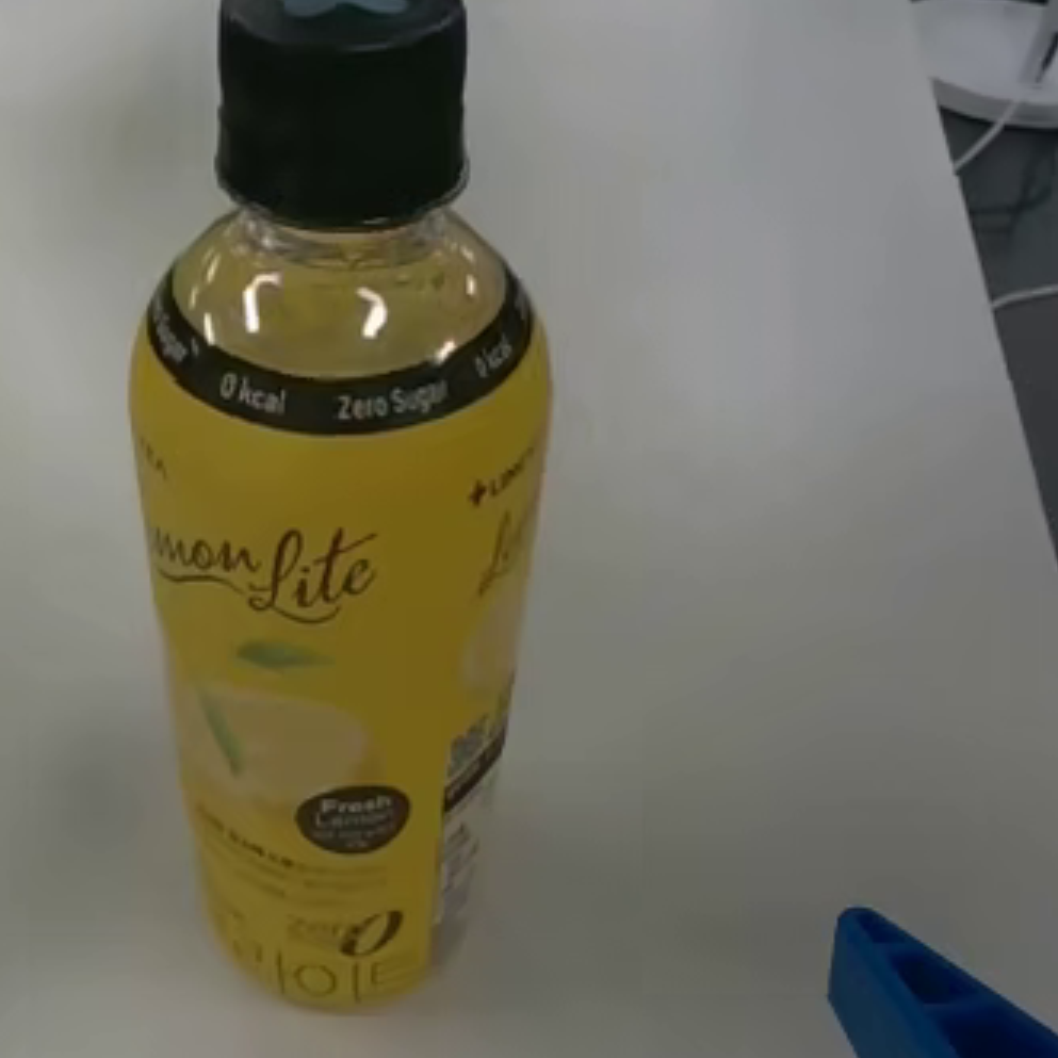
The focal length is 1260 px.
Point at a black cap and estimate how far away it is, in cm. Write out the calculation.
Location: (343, 91)
Edges: (222, 91), (465, 91)
Apparent span = 465 - 222 = 243 px
Real span ≈ 2.9 cm
Depth = focal length × real span / apparent span = 1260 × 2.9 / 243 = 15.0 cm
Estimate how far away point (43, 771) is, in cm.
31.8
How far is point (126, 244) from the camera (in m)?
0.490
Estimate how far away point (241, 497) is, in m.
0.168
